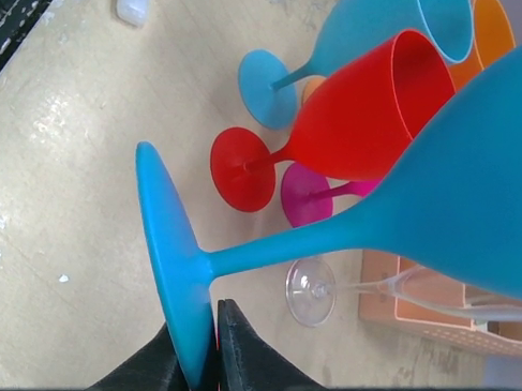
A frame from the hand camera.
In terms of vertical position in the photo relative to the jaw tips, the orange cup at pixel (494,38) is further up.
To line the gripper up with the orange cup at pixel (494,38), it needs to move 24 centimetres to the right.
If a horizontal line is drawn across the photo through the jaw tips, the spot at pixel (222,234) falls above it.
